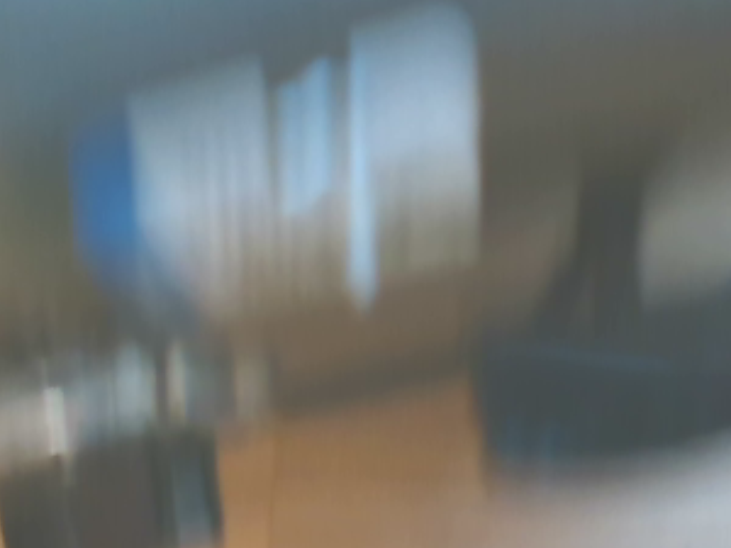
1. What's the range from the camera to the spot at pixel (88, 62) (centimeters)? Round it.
about 11 centimeters
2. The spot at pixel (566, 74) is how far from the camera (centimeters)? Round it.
about 12 centimeters
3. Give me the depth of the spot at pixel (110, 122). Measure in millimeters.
about 119 millimeters
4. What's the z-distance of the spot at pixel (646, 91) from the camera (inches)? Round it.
about 5 inches
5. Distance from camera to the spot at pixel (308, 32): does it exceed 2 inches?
yes
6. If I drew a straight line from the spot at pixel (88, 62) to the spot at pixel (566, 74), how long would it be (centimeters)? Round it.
about 4 centimeters
